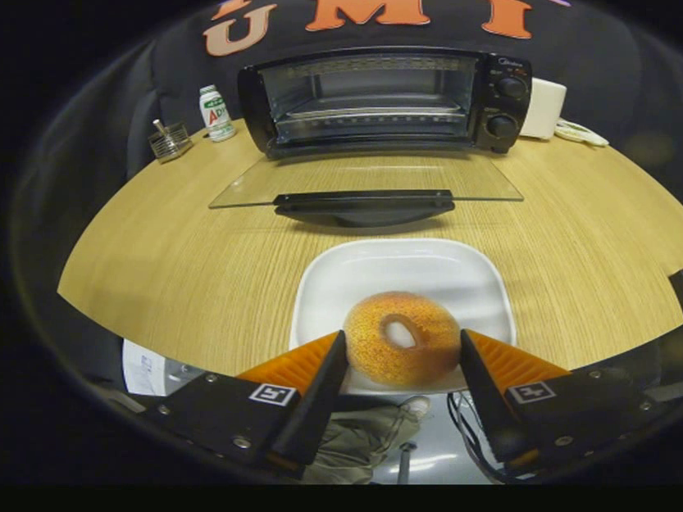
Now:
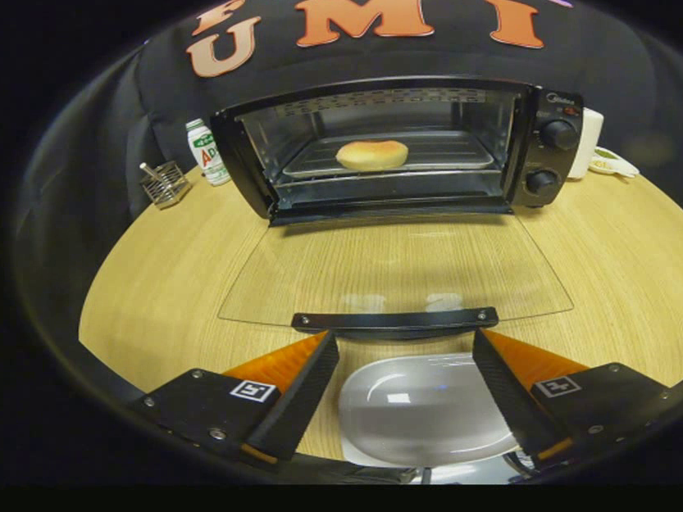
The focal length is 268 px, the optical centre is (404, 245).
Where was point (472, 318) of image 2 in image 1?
[431, 194]
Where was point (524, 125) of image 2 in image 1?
[481, 81]
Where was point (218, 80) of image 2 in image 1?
[228, 58]
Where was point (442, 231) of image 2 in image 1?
[414, 162]
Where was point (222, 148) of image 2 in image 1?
[239, 97]
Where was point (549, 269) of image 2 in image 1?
[506, 191]
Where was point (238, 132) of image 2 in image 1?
[256, 82]
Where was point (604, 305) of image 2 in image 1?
[559, 220]
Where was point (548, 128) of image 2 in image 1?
[500, 82]
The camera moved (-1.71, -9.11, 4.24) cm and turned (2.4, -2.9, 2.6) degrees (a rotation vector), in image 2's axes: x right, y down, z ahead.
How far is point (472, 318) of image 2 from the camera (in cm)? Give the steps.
Same point in image 1: (431, 194)
Lens distortion: too large to triangulate
Depth ≈ 16.8 cm
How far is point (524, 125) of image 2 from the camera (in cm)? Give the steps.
Same point in image 1: (481, 81)
Lens distortion: too large to triangulate
Depth ≈ 20.6 cm
